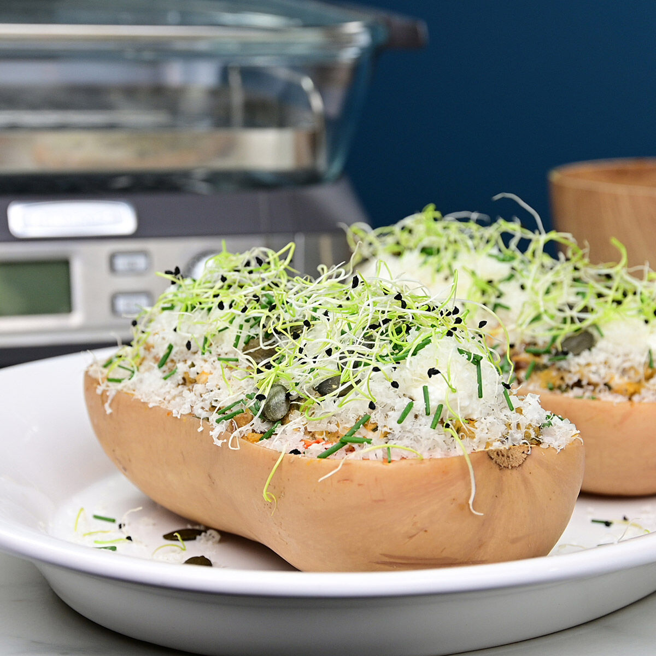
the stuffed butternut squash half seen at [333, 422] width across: 9.8 centimetres.
